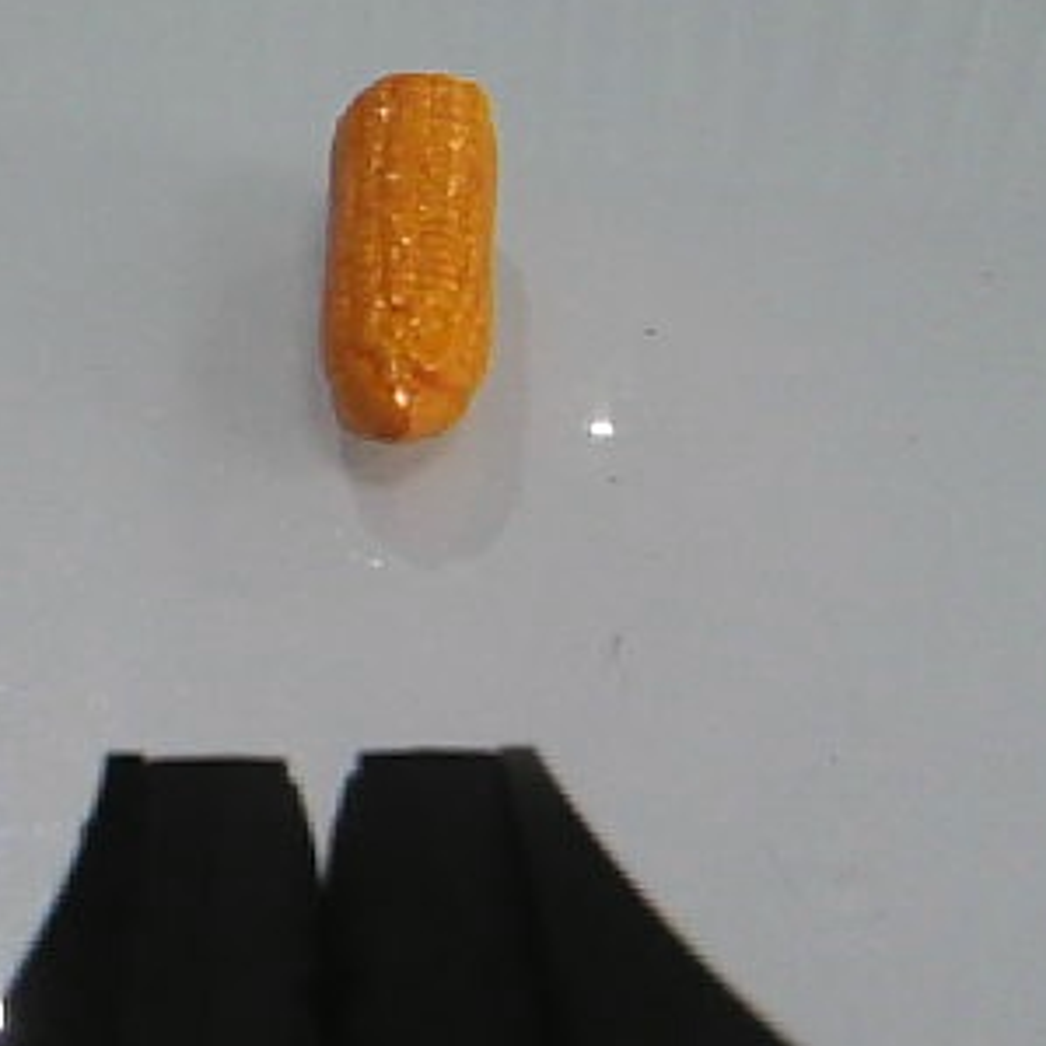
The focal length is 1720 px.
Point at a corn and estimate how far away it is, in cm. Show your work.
Position in the image: (414, 145)
Edges: (328, 254), (492, 259)
Span in pixels = √((492 - 328)² + (259 - 254)²) = 164 px
Actual span ≈ 3.9 cm
Depth = focal length × actual span / span in pixels = 1720 × 3.9 / 164 = 40.9 cm
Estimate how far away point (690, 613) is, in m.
0.353
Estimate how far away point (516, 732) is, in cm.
32.5
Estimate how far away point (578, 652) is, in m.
0.343
